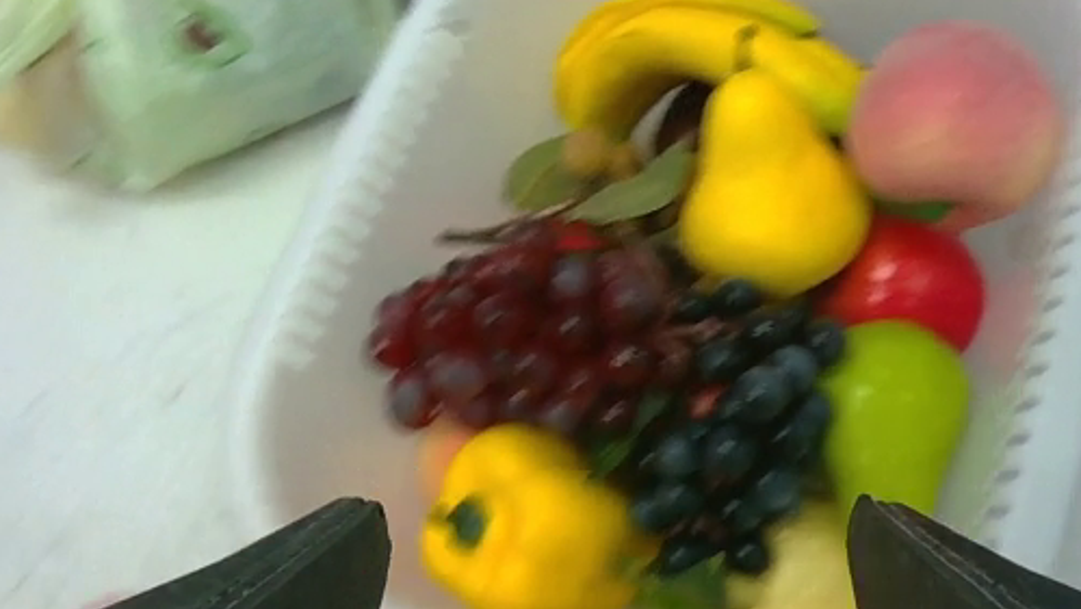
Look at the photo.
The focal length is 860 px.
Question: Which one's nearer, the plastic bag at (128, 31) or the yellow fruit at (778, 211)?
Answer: The yellow fruit.

